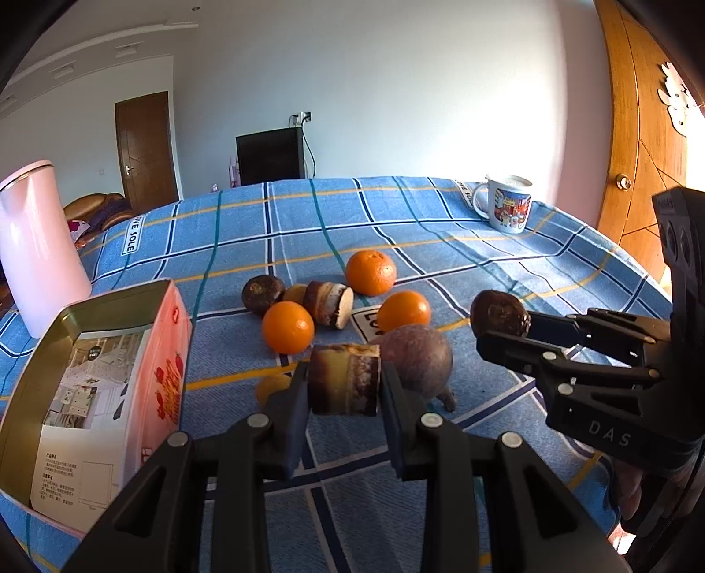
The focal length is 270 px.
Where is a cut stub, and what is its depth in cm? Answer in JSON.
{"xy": [343, 373], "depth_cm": 10.4}
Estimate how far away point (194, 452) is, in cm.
6.3
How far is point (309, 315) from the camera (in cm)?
18.7
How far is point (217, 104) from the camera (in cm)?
199.3
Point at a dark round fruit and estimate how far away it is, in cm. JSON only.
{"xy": [498, 311], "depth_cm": 14.5}
